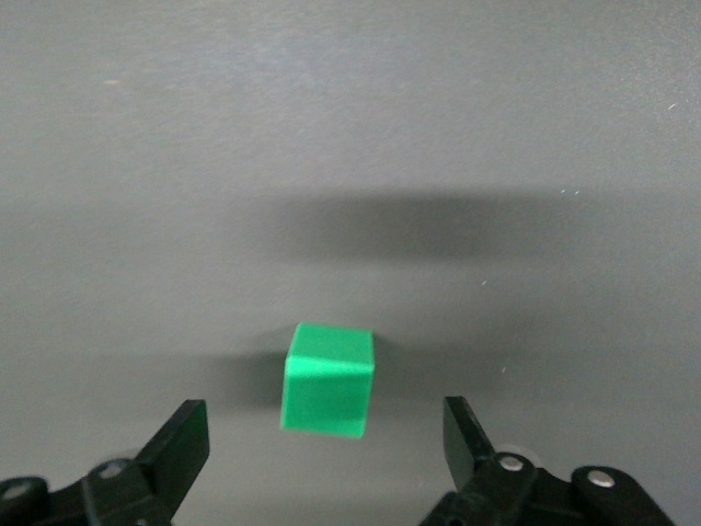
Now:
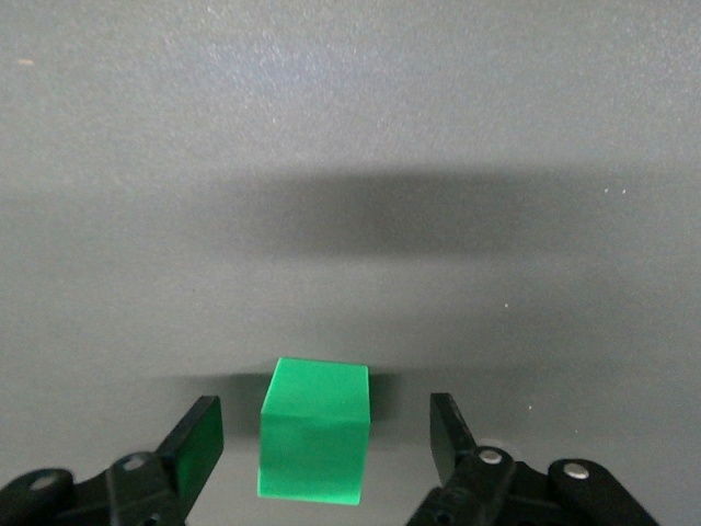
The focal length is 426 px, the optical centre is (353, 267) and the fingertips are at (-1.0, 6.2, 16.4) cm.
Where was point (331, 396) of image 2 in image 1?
[342, 352]
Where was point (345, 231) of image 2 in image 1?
[354, 240]
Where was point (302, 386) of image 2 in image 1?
[319, 344]
